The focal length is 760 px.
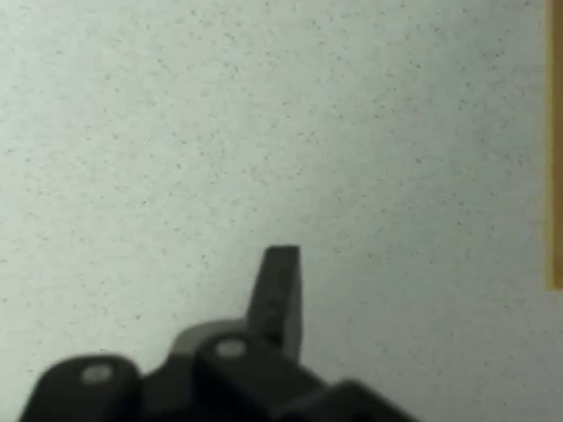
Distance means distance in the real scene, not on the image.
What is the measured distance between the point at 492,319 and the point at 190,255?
0.210m

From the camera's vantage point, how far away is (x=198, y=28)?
15.65 inches

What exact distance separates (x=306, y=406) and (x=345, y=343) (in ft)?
1.479

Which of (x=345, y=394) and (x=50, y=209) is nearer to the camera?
(x=345, y=394)

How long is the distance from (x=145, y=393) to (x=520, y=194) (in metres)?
0.380

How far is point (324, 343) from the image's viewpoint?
21.23 inches

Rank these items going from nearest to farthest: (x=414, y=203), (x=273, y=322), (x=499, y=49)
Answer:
1. (x=273, y=322)
2. (x=499, y=49)
3. (x=414, y=203)

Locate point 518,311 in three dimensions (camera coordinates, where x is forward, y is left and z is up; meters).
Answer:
(0.514, -0.163, -0.069)

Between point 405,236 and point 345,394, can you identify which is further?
point 405,236

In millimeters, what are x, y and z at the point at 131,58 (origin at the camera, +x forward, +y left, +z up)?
(409, 78, 80)

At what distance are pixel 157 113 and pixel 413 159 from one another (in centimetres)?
14.8

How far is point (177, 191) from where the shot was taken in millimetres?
462

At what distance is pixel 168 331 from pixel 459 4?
29.4 centimetres

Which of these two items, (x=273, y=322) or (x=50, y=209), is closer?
(x=273, y=322)

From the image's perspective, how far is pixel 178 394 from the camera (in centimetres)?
11.6

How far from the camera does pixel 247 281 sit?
1.660 feet

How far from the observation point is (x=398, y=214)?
0.468 metres

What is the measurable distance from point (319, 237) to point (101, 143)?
0.466 ft

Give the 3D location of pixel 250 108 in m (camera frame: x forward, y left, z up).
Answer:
(0.425, 0.017, 0.057)

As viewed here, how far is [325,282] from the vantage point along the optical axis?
505 mm

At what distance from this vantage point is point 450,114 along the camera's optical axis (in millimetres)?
423

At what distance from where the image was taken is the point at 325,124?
431mm

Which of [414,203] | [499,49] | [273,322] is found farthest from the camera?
[414,203]
